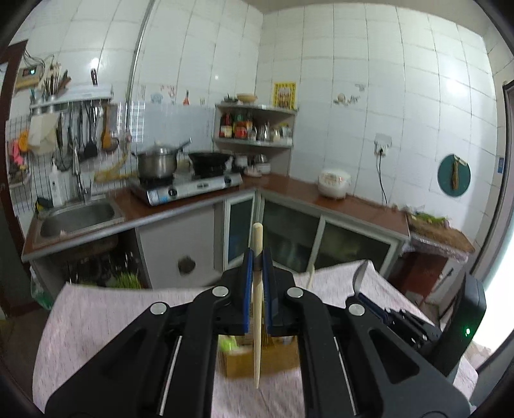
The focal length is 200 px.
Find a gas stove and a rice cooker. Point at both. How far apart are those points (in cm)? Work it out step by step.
Gas stove: at (182, 186), depth ~ 105.2 cm
Rice cooker: at (334, 183), depth ~ 132.8 cm
Gap in the image plane ~ 96.3 cm
Depth gap = 132.8 - 105.2 = 27.6 cm
Total distance = sqrt(gap in the image plane**2 + depth gap**2) = sqrt(96.3**2 + 27.6**2) = 100.2 cm
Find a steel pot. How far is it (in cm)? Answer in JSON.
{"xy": [157, 161], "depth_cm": 98.5}
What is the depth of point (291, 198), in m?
1.325
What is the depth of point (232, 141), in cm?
168.4
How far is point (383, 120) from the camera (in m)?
1.276
